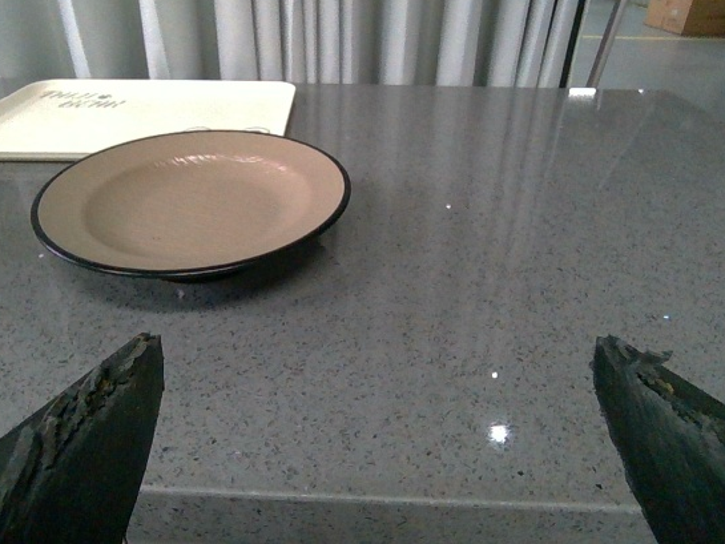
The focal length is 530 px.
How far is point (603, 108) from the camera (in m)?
0.70
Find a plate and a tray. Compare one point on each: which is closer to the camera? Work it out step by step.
Plate: at (188, 204), depth ≈ 42.2 cm
Tray: at (67, 119), depth ≈ 64.9 cm
Depths: 42.2 < 64.9
Closer to the camera: plate
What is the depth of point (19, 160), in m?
0.54
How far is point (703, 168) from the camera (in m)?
0.54
